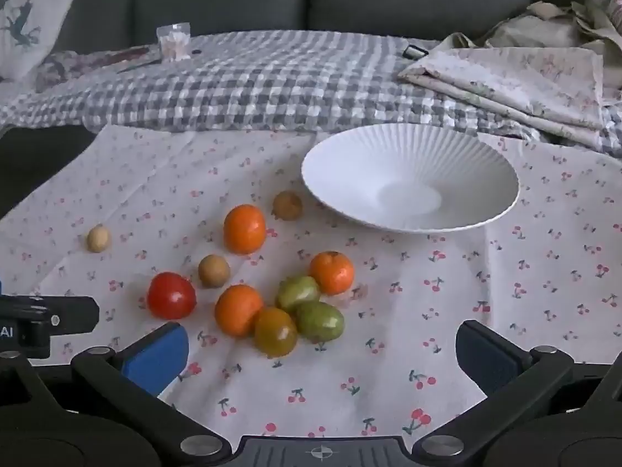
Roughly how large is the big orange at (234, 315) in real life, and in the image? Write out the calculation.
True size ≈ 3.7 cm
Edges: (227, 334), (247, 285)
Apparent size = √((247 - 227)² + (334 - 285)²) = 53 px
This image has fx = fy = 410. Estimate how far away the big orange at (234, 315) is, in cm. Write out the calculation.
Depth = focal length × true size / apparent size = 410 × 3.7 / 53 = 28.6 cm
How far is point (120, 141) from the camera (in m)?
0.59
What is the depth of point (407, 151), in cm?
45.9
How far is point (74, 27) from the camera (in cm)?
110.2
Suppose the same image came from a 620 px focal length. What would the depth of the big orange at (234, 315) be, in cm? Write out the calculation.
Depth = focal length × true size / apparent size = 620 × 3.7 / 53 = 43.3 cm
